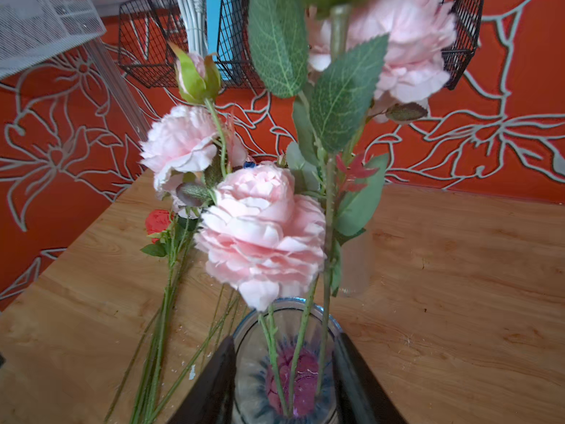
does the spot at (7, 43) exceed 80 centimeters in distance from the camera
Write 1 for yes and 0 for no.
0
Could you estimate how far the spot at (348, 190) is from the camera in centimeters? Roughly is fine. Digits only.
14
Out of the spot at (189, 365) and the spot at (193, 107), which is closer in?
spot at (193, 107)
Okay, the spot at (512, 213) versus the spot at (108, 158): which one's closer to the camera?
spot at (512, 213)
